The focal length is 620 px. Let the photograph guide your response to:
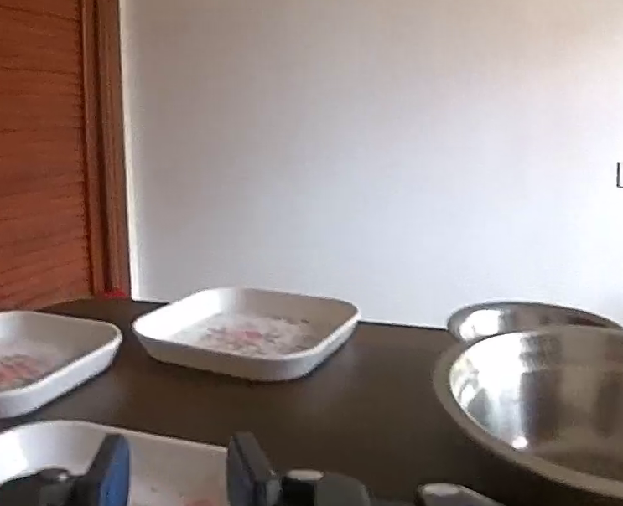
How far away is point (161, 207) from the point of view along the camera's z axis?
2404 millimetres

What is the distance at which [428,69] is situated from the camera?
2033 mm

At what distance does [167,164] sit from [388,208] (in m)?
0.870

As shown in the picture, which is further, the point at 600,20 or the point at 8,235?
the point at 600,20

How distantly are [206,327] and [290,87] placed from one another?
1.802m

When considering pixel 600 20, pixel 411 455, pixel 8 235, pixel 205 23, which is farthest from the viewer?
pixel 205 23

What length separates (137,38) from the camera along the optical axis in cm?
230.3

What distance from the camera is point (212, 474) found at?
0.270 m

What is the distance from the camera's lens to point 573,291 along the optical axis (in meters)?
2.018

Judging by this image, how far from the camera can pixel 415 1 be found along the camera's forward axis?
2000 millimetres

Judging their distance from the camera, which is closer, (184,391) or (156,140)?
(184,391)

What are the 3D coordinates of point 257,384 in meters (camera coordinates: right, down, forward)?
(-0.033, 0.084, 0.391)

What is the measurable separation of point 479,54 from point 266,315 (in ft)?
5.694

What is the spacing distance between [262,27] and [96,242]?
118.3 cm

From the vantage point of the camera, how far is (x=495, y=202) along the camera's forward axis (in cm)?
205.2

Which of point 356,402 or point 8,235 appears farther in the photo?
point 8,235

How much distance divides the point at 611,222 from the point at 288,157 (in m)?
1.163

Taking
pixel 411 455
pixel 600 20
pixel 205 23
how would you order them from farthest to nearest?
1. pixel 205 23
2. pixel 600 20
3. pixel 411 455

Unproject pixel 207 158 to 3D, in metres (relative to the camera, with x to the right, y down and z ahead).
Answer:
(-0.385, -0.359, 2.313)

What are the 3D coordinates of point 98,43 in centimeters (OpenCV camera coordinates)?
(-46.4, -48.6, 130.2)

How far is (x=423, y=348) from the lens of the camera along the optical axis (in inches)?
18.01

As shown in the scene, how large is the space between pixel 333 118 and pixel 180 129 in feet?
1.967

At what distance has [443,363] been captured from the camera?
28.1cm
